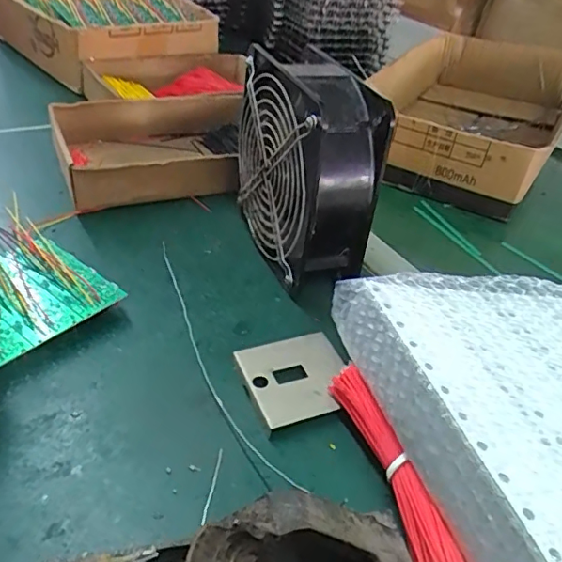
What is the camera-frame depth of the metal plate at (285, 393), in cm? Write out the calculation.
Opposite edges: (249, 393), (344, 364)
Physical size across the view ≈ 6.3 cm
Size in pixels = √((344 - 249)² + (393 - 364)²) = 99 px
Focal length ≈ 540 px
Distance = focal length · physical size / size in pixels = 540 · 6.3 / 99 = 34.4 cm
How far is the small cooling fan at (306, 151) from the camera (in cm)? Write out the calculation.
Opposite edges: (316, 48), (287, 287)
Physical size across the view ≈ 18.5 cm
Size in pixels = √((316 - 287)² + (287 - 48)²) = 241 px
Distance = focal length · physical size / size in pixels = 540 · 18.5 / 241 = 41.5 cm
